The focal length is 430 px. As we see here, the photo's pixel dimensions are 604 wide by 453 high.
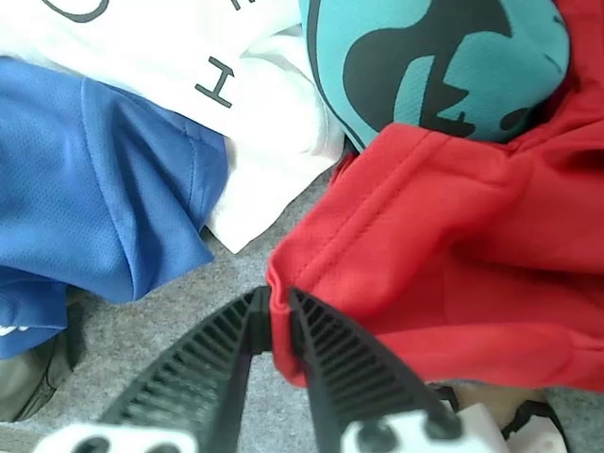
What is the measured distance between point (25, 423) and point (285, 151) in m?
0.249

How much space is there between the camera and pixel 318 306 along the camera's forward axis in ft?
0.386

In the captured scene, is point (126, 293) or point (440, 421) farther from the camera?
point (126, 293)

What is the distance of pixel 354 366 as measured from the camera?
9.4 centimetres

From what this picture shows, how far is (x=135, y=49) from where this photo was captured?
17.8cm

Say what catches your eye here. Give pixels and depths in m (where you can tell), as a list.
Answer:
- teal shirt (444, 57): 0.128 m
- blue shirt (95, 189): 0.177 m
- white shirt (237, 85): 0.188 m
- red shirt (425, 256)

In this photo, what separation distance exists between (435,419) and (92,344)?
23.8cm

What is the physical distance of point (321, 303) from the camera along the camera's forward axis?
11.9cm

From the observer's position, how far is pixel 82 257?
0.177 metres

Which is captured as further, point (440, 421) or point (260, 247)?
point (260, 247)

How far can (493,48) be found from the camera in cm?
12.4

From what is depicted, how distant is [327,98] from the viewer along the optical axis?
163 mm

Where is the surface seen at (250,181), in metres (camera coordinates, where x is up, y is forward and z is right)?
(0.023, 0.212, -0.025)

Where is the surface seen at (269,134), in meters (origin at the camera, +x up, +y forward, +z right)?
(0.043, 0.196, -0.014)

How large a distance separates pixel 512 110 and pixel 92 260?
17.0 cm

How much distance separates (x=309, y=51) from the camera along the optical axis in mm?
153

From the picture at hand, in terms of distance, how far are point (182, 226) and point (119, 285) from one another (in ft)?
0.125

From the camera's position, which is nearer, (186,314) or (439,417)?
(439,417)
